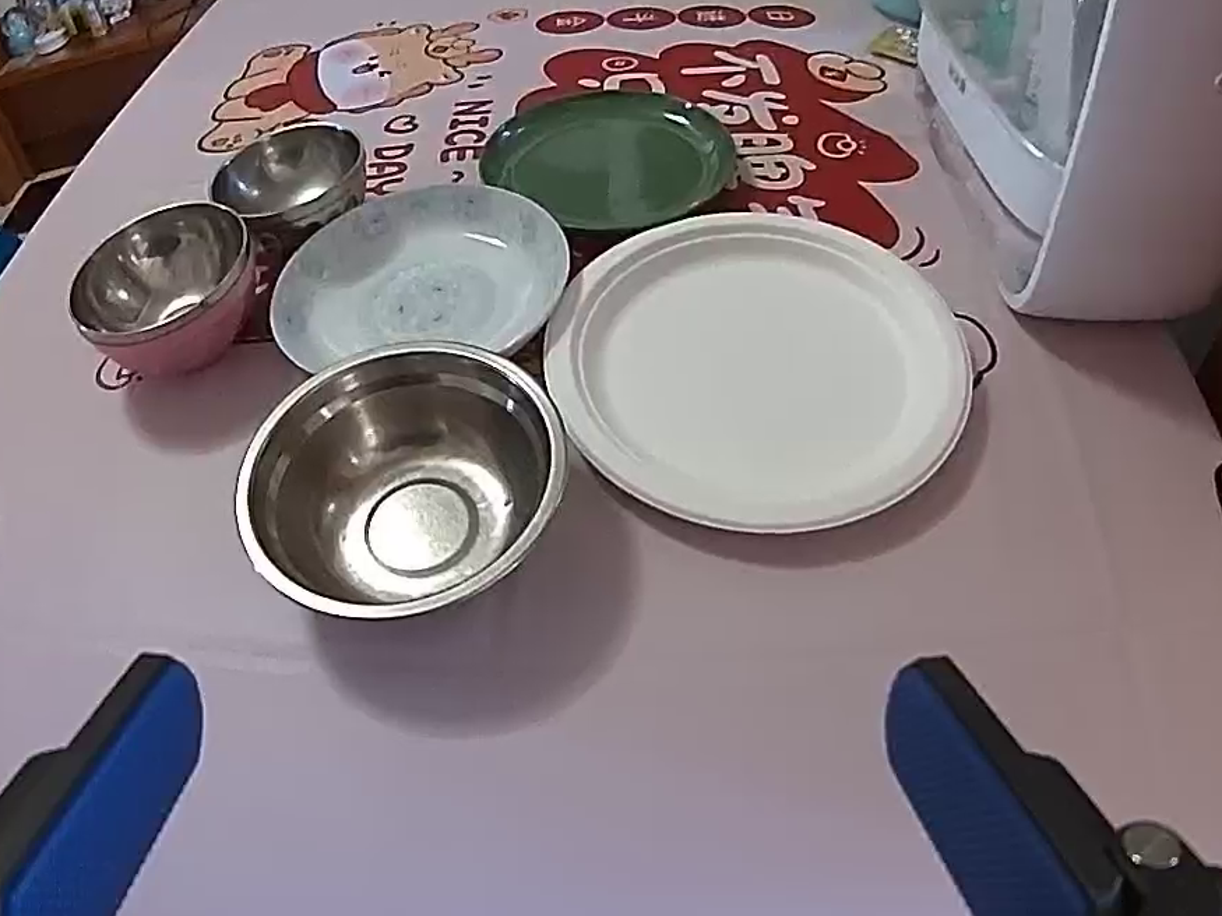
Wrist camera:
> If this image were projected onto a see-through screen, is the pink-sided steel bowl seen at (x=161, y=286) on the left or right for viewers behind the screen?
right
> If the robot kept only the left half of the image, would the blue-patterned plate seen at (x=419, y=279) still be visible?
yes
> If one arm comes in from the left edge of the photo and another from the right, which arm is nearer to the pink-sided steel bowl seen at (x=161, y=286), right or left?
left
